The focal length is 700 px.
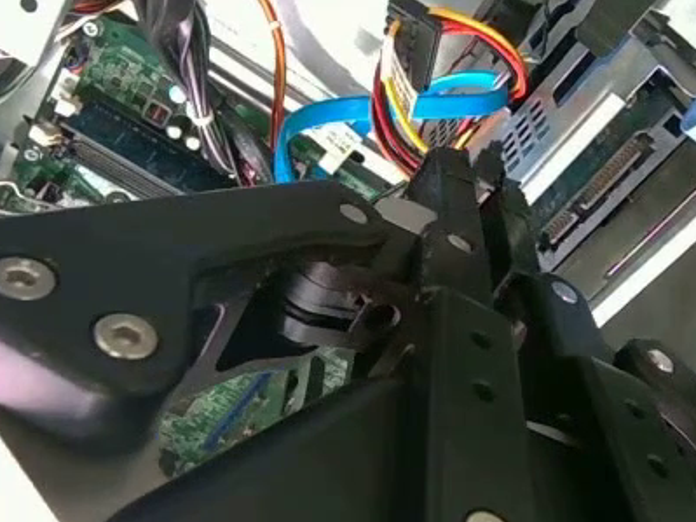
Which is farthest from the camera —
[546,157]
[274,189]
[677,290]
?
[677,290]

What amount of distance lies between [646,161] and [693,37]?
0.128 ft

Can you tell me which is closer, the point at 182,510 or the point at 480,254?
the point at 182,510

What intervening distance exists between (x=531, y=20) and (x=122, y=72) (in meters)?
0.18

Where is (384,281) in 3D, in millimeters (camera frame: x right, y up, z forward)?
(6, -3, 111)

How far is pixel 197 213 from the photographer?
95 millimetres

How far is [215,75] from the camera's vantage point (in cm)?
31.7

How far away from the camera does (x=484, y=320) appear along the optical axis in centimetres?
9.4

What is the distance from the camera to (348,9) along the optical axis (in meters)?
0.30

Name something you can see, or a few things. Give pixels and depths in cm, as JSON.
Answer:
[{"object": "motherboard", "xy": [129, 88], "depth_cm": 31.5}]

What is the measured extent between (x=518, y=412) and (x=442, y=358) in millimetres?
11

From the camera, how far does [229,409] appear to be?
0.42m

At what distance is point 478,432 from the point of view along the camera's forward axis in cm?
7.4

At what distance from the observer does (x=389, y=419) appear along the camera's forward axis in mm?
81

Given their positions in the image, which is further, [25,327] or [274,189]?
[274,189]

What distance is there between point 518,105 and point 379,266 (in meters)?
0.13

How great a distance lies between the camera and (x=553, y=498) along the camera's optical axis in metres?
0.08

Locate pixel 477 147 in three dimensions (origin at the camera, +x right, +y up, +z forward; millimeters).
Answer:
(46, 40, 239)
